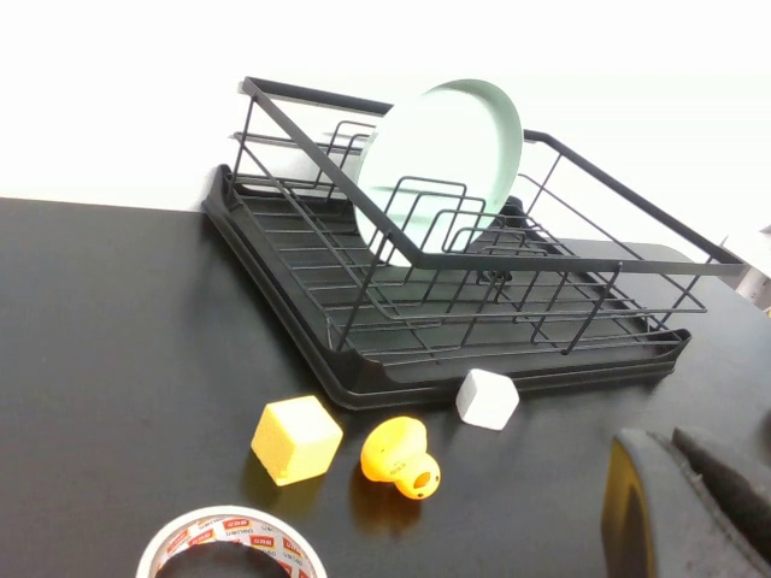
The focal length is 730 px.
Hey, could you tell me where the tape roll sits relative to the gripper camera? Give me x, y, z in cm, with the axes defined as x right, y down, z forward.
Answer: (-7.0, 12.0, 38.3)
